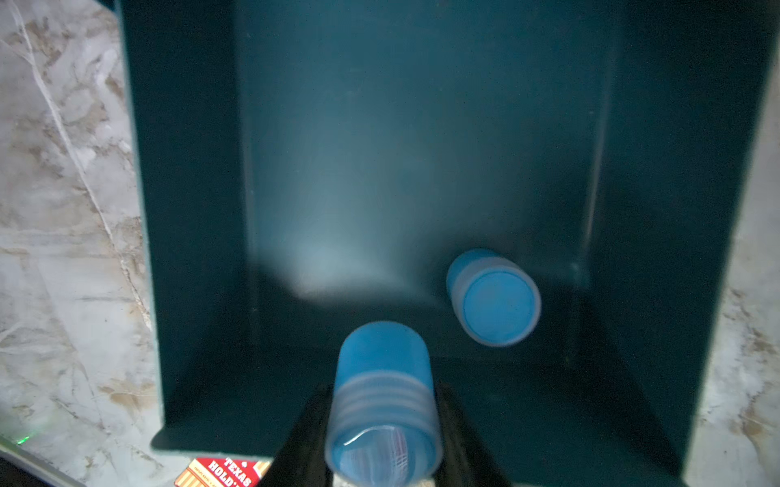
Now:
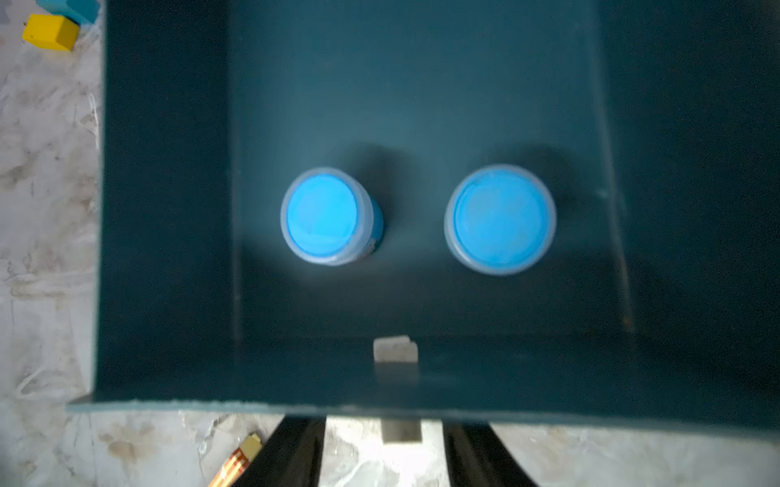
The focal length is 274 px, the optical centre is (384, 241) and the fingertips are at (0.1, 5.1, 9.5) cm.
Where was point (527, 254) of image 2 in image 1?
[515, 334]
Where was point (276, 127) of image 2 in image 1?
[291, 151]
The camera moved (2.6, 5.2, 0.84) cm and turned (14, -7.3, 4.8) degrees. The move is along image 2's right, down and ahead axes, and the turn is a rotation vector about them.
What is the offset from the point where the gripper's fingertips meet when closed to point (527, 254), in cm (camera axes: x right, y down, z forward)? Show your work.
Same point in image 1: (515, 334)
Lens distortion: small
With the camera's turn undone = (515, 334) rotated by (-14, 7.3, -4.8) degrees = (594, 413)
Disparity in y = 413 - 254 = 159 px
Pixels from centre = 413 - 241 = 172 px
Depth = (focal length * move down - pixels from centre * move ahead) / disparity = (274 * 5.2 - 172 * 0.84) / 159 = (1424.8 - 144.48) / 159 = 1280.32 / 159 = 8.1 cm
Right of the camera = (x - centre x) * depth / focal length = (527 - 384) * 8.1 / 274 = 4.2 cm
Down from the camera = (y - centre y) * depth / focal length = (254 - 241) * 8.1 / 274 = 0.4 cm
From the fingertips = (right, down, depth) - fingertips = (4.2, 0.4, 8.1) - (0.1, 5.1, 9.5) = (4.1, -4.7, -1.4) cm
Would closing now pinch that exact spot? no
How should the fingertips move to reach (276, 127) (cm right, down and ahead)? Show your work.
Same point in image 1: (291, 151)
Lens distortion: small
With the camera's turn undone = (291, 151) rotated by (-14, 7.3, -4.8) degrees = (328, 229)
Disparity in y = 229 - 127 = 102 px
Pixels from centre = 229 - 241 = -12 px
Depth = (focal length * move down - pixels from centre * move ahead) / disparity = (274 * 5.2 - (-12) * 0.84) / 102 = (1424.8 - (-10.08)) / 102 = 1434.88 / 102 = 14.1 cm
Right of the camera ~ -5.5 cm
Down from the camera ~ -5.5 cm
From the fingertips = (right, down, depth) - fingertips = (-5.5, -5.5, 14.1) - (0.1, 5.1, 9.5) = (-5.6, -10.6, 4.6) cm
Would closing now pinch that exact spot? no
